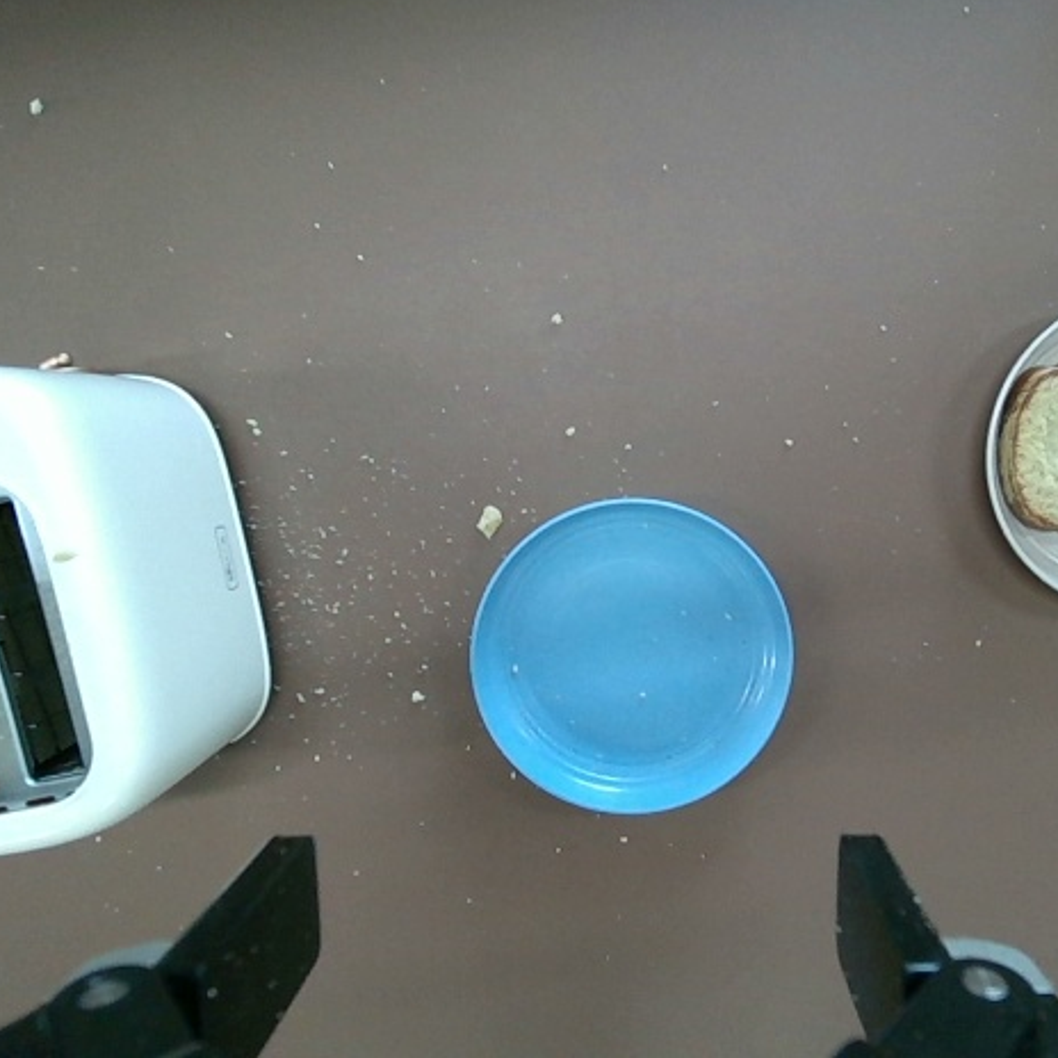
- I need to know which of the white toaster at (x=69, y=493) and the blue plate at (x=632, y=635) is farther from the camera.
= blue plate
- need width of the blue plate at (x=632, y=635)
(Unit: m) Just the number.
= 0.197
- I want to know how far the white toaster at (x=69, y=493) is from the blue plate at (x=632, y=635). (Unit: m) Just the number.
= 0.313
